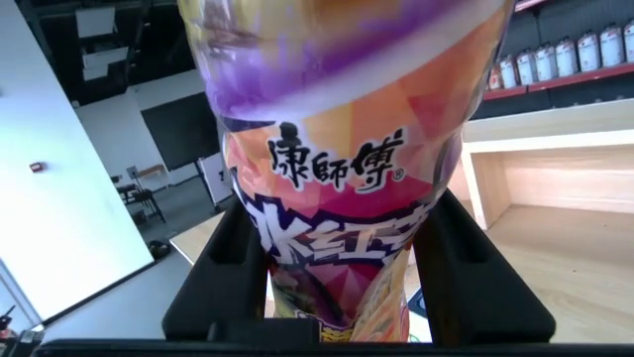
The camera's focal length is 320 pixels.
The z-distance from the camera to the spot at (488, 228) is 57 centimetres.
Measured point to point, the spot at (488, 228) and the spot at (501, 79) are 163 centimetres apart.
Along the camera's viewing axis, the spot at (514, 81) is 180 centimetres out.
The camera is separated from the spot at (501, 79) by 183 centimetres.
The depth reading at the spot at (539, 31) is 174 centimetres.
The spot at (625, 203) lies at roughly 48 centimetres from the camera.
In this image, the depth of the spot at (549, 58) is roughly 163 centimetres.
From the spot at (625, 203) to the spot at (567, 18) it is 167 centimetres.
